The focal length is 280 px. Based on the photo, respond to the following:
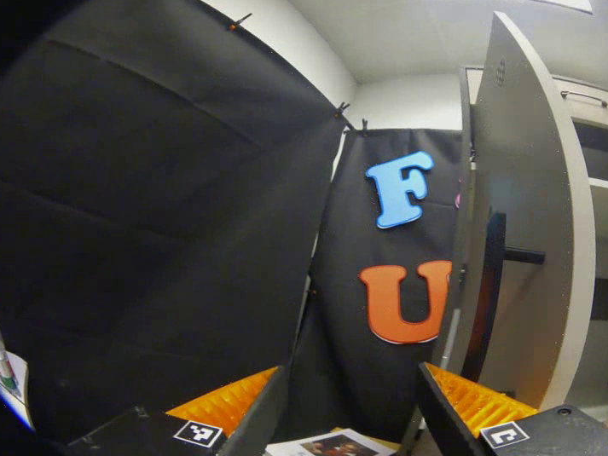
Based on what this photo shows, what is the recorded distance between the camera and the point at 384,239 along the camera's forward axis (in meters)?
1.037

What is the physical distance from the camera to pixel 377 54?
1.913 metres

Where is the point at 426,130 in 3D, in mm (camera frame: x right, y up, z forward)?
(557, 542, 1129)

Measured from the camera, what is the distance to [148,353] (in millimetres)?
544

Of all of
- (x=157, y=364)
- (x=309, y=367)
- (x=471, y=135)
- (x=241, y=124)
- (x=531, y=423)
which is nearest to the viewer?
(x=531, y=423)

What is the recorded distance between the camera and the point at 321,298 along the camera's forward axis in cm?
103.3

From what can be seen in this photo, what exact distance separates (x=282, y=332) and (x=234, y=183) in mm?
612

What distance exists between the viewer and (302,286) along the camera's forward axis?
103.5 centimetres

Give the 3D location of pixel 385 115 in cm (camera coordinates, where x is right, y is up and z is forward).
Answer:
(63.3, 108.2, 202.6)

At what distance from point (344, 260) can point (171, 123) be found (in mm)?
819

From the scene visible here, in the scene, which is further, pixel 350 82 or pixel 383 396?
pixel 350 82

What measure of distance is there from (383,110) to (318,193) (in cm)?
148.1

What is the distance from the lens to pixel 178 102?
58.7cm

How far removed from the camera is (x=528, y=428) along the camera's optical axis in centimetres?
4.1

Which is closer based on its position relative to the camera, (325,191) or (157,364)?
(157,364)

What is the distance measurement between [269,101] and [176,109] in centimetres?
35.7

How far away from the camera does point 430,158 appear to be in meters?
1.064

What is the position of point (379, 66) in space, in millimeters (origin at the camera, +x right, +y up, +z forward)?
(611, 1739, 2075)

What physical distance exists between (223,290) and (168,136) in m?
0.492

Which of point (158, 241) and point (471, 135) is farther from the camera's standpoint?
point (158, 241)

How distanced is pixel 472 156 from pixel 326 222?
2.694ft

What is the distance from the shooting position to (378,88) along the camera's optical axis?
218.0cm

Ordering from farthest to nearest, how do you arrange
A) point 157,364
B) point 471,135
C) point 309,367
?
point 309,367
point 157,364
point 471,135
